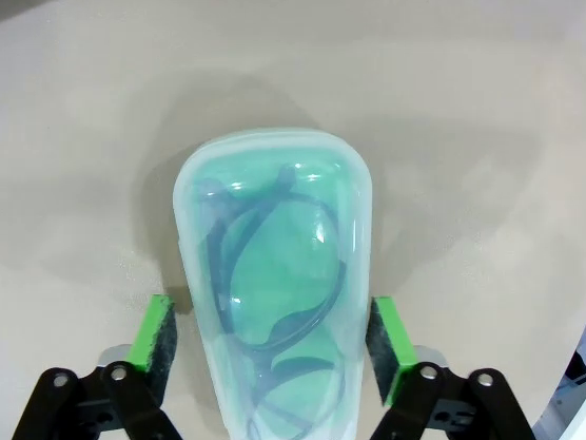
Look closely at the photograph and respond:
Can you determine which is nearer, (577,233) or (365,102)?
(365,102)

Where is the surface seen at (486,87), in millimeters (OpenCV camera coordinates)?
(76, -51, 129)

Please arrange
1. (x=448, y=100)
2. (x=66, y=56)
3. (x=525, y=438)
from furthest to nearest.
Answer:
(x=448, y=100) > (x=66, y=56) > (x=525, y=438)

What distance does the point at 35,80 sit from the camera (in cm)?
10.9

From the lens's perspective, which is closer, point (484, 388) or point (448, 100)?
point (484, 388)

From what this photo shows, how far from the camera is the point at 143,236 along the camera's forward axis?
13.9 cm

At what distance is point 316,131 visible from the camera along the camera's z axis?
127mm

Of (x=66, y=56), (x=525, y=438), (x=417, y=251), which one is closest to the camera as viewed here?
(x=525, y=438)

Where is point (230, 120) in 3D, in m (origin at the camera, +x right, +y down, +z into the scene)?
(-0.021, -0.034, 0.125)

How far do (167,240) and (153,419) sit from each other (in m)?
0.078

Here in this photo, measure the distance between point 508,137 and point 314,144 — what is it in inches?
3.38

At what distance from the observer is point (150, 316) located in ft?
0.394

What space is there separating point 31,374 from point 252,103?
186 millimetres

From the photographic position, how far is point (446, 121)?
0.134 m

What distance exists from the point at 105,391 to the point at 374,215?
11.2cm

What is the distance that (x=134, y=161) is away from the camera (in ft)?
0.417

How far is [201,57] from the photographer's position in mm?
116

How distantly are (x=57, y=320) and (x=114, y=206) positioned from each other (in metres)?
0.070

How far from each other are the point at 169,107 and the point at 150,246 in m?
0.054

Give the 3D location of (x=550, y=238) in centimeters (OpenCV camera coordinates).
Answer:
(13.1, 1.0, 16.3)

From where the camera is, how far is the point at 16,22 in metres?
0.099

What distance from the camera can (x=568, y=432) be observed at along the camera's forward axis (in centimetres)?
31.3
